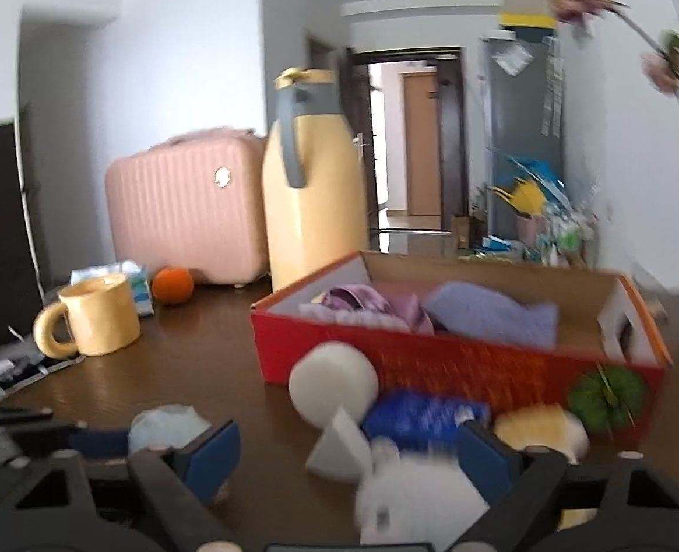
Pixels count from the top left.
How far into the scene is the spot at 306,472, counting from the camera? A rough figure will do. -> Somewhere near 27 cm.
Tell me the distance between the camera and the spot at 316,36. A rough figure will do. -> Estimated at 356 cm.
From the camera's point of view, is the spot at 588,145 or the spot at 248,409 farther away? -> The spot at 588,145 sits farther back.
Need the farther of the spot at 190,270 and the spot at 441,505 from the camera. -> The spot at 190,270 is farther.
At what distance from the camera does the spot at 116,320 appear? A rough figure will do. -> 47 cm from the camera.
